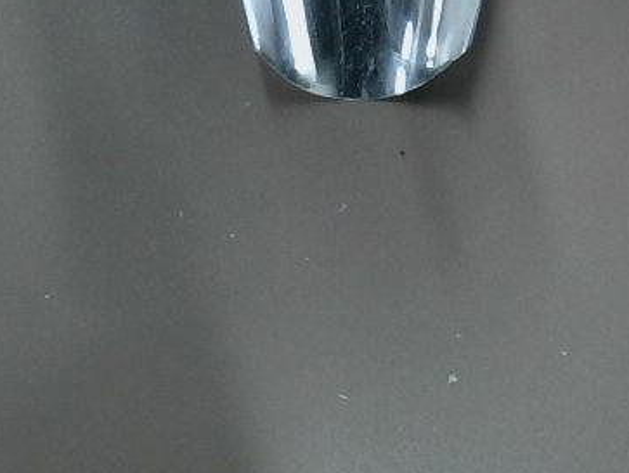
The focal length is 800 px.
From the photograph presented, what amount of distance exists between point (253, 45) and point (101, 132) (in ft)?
0.20

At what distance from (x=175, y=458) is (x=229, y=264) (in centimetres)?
7.1

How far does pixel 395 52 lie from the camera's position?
0.26 m

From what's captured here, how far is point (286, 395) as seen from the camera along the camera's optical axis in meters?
0.28

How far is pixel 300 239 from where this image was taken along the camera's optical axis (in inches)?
10.88

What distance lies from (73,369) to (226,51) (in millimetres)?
122

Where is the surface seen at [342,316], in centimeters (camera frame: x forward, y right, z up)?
(27.7, 1.0, -2.8)

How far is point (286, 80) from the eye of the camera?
0.27 m

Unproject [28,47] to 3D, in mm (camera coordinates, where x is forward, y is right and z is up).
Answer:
(276, -97, 64)

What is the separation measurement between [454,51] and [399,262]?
0.07 metres

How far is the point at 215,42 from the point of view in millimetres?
275

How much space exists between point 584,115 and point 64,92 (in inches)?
6.98

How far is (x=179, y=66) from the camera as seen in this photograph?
0.903 feet

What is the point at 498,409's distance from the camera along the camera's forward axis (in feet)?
0.91

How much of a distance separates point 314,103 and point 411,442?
12.3cm

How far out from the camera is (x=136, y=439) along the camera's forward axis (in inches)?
11.04

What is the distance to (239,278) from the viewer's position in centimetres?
27.7

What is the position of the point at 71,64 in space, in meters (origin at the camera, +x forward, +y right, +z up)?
(0.276, -0.083, 0.058)
